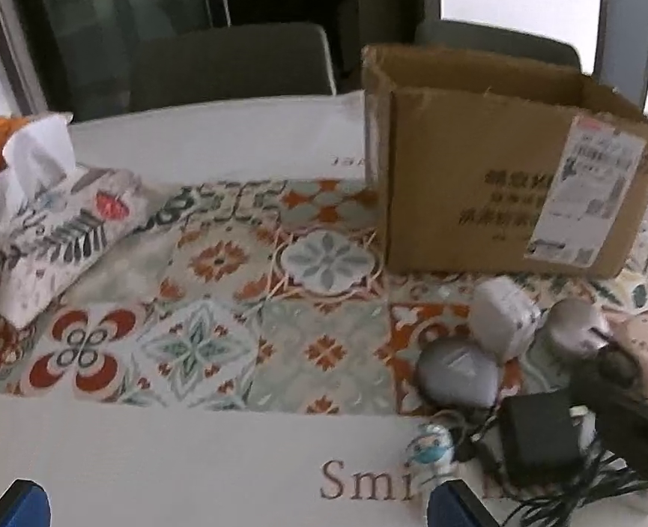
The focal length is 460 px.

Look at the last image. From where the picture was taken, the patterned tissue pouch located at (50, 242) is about 0.347 m away.
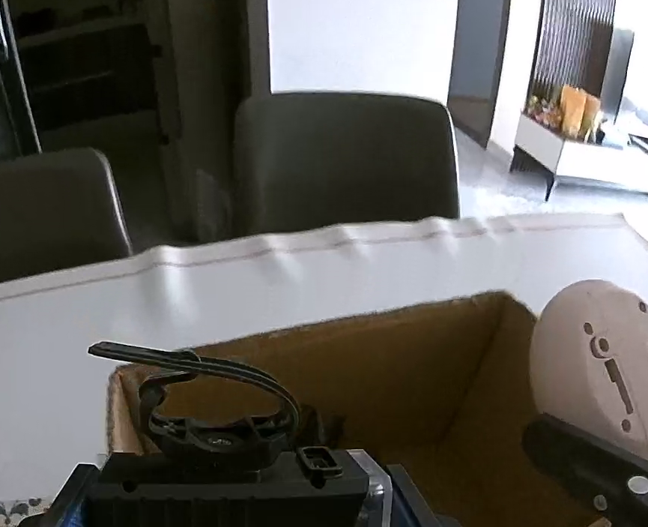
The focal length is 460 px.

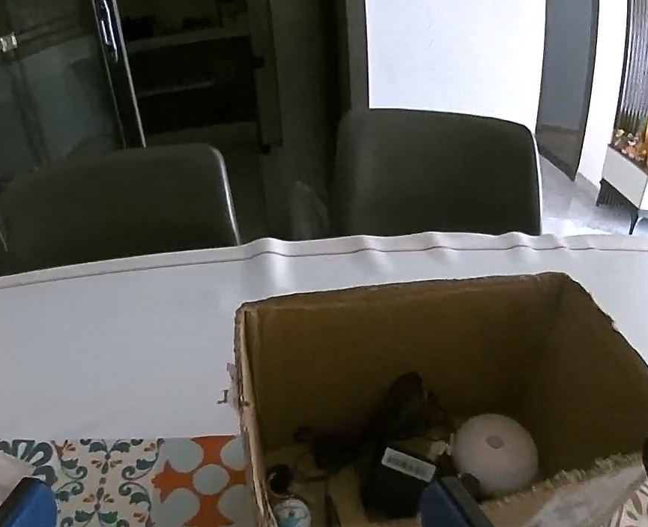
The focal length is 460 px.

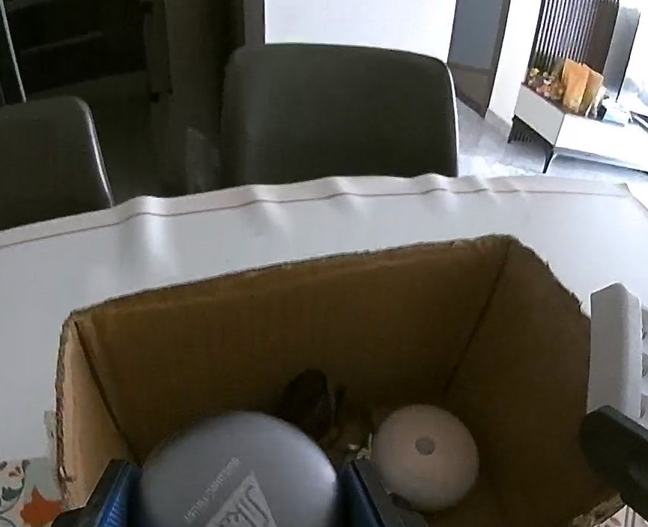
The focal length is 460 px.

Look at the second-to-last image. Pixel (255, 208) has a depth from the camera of 2.235 m.
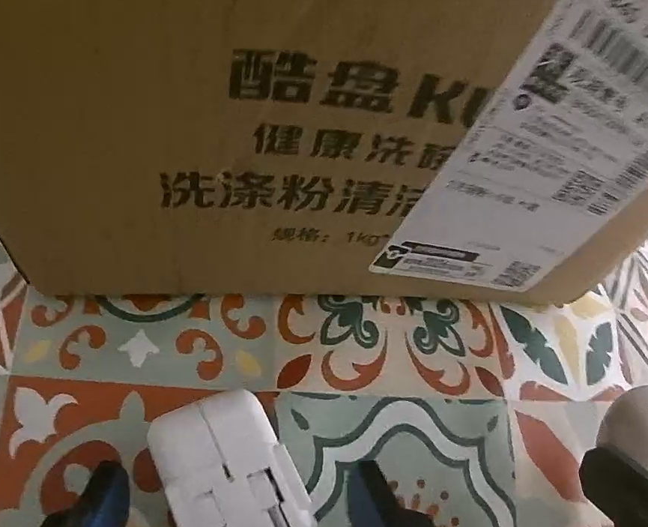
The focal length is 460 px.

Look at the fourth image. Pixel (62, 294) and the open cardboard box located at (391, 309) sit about 0.312 m from each other.
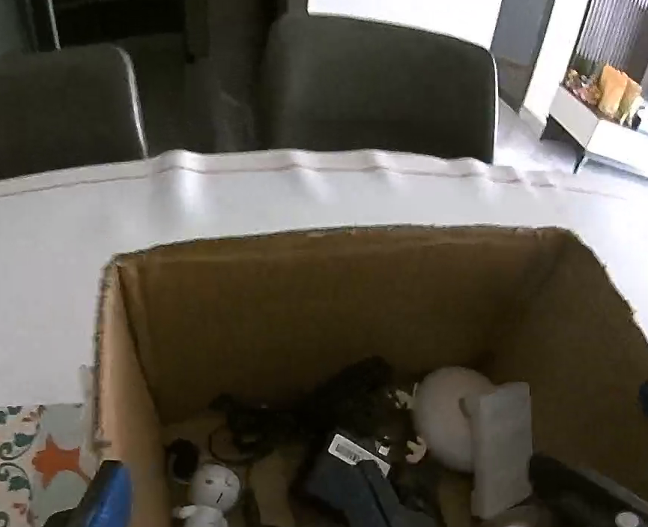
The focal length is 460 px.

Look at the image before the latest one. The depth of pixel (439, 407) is 0.161 m.
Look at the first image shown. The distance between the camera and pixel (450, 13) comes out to 1.363 m.
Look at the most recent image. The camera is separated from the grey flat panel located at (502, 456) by 0.244 m.
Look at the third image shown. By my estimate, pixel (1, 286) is 0.552 m from the camera.
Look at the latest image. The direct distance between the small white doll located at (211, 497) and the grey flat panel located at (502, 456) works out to 0.172 m.
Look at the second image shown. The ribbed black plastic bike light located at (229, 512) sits 0.088 m from the camera.
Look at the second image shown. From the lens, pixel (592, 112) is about 2.216 m away.
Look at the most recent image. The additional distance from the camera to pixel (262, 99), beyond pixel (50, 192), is 0.255 m.
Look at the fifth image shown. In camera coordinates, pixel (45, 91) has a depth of 0.079 m.
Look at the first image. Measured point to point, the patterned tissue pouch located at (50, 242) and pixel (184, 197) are 0.171 m apart.
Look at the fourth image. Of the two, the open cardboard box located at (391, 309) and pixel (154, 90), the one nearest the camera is the open cardboard box located at (391, 309).
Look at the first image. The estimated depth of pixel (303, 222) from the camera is 0.440 m.
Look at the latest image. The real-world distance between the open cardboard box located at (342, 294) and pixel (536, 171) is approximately 0.523 m.
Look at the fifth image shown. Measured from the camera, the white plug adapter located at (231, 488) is 0.089 m away.
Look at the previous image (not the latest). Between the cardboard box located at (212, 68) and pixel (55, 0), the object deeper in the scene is the cardboard box located at (212, 68).
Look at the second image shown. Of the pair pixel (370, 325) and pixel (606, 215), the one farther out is pixel (606, 215).
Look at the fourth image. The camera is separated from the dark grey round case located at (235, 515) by 0.088 m.
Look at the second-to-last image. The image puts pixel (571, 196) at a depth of 0.130 m.
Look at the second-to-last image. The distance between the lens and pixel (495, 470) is 0.153 m.
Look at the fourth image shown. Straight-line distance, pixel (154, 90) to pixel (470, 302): 1.489 m.
